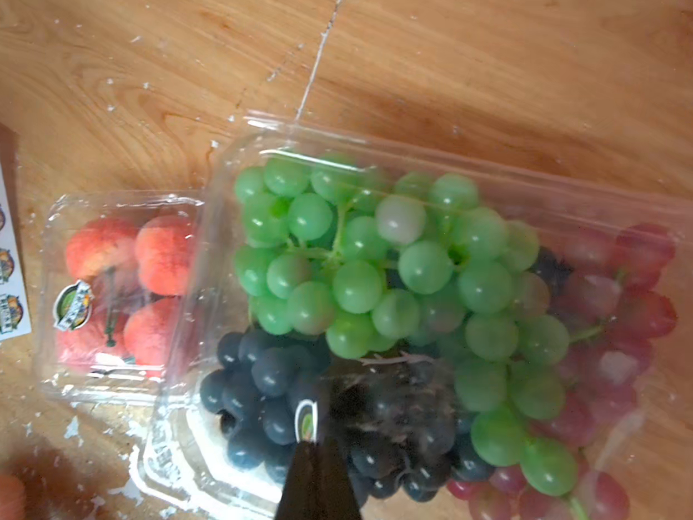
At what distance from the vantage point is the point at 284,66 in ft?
0.755

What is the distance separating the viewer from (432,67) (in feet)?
0.735

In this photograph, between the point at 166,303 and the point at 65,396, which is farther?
the point at 65,396

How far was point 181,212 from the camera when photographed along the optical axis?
0.644ft

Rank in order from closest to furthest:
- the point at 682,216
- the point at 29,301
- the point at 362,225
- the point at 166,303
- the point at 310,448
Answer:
the point at 310,448, the point at 362,225, the point at 166,303, the point at 682,216, the point at 29,301

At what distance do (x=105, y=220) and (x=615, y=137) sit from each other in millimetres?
284

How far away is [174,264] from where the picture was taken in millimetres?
189

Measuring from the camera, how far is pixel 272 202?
14.8 centimetres

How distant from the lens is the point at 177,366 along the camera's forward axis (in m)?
0.188

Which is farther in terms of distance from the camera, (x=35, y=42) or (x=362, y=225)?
(x=35, y=42)

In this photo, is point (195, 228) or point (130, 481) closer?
point (195, 228)

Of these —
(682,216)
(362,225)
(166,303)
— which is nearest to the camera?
(362,225)

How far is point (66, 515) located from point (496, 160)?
323mm

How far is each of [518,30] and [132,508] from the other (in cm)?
34.8

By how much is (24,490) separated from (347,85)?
1.012 ft

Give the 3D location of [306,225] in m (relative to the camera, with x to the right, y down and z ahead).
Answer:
(-0.016, -0.013, 0.142)

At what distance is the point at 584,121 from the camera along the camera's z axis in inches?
8.49

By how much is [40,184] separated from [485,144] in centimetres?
28.9

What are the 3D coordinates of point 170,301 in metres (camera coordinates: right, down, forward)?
(-0.092, 0.020, 0.188)

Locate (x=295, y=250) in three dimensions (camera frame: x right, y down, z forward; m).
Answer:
(-0.021, -0.004, 0.148)

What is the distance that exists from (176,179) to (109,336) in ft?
0.318

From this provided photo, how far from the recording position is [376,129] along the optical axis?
0.224 m

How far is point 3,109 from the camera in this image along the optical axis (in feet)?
0.799
